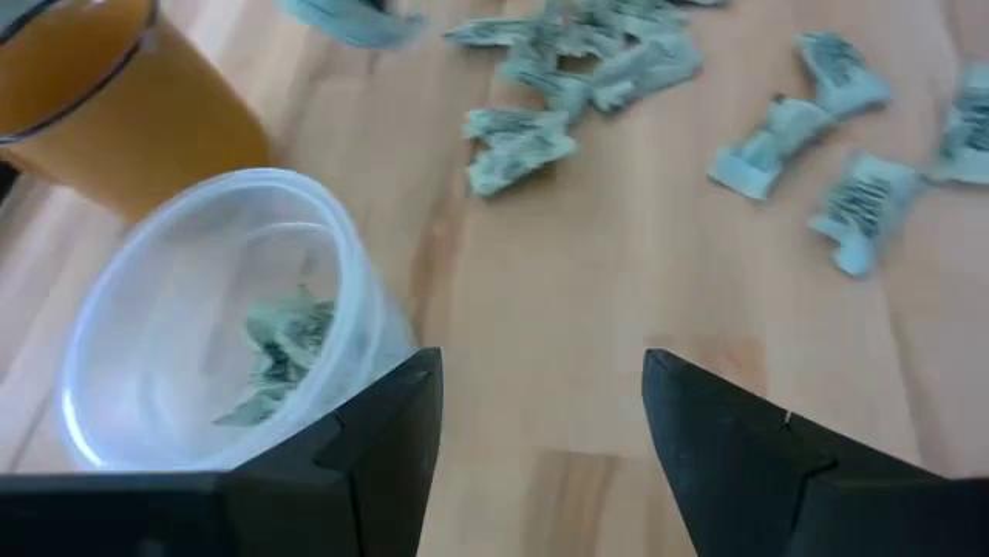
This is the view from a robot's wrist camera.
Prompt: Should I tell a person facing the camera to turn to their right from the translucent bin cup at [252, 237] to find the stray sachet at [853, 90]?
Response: No.

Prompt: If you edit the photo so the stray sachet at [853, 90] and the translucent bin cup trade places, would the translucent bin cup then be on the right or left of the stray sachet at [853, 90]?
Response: Right.

